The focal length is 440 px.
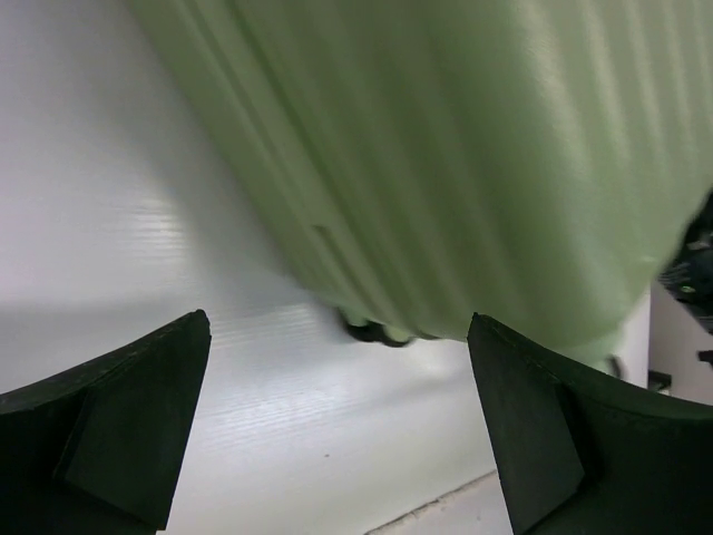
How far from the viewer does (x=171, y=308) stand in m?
0.30

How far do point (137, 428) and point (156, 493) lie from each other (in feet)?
0.07

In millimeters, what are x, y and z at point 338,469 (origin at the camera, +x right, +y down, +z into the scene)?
(-20, 179, 386)

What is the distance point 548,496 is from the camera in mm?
88

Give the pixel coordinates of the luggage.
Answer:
(468,146)

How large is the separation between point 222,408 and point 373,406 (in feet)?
0.47

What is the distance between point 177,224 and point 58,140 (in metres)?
0.08

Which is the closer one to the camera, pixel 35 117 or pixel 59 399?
pixel 59 399

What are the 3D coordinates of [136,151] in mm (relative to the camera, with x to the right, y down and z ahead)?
(-148, -77, 286)

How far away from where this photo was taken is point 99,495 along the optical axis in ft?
0.27

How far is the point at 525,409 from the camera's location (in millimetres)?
99

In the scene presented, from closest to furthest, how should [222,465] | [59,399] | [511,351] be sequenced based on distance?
[59,399], [511,351], [222,465]

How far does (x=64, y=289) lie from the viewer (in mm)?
267

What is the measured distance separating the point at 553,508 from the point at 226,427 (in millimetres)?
287

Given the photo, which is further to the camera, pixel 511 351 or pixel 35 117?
pixel 35 117

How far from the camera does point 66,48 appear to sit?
262 mm

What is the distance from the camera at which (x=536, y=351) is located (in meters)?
0.10

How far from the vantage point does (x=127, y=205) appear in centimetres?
28.4
